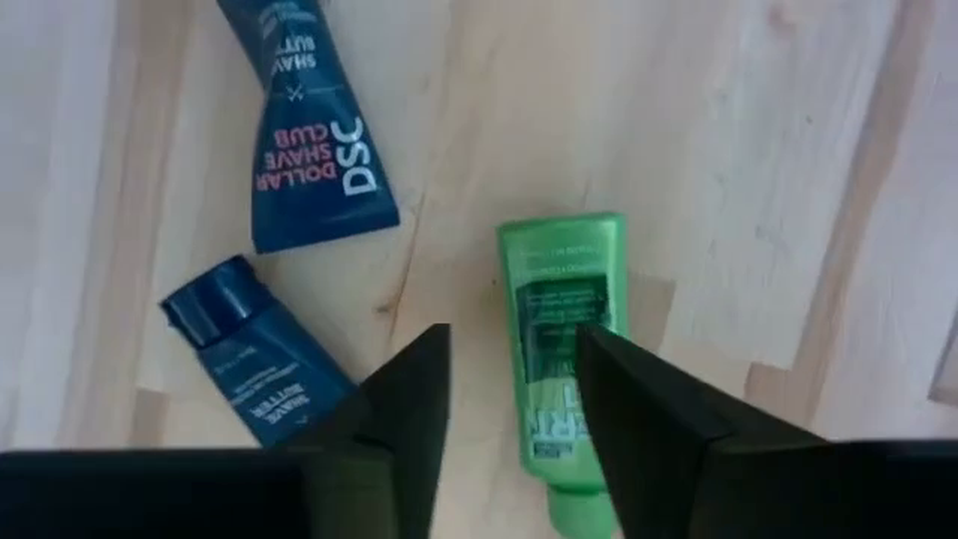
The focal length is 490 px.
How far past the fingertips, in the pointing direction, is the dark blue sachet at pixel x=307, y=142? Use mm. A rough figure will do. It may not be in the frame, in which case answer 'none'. 55 millimeters.
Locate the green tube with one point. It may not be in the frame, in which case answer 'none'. x=565, y=360
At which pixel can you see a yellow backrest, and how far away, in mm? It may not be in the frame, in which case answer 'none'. none
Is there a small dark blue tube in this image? Yes.
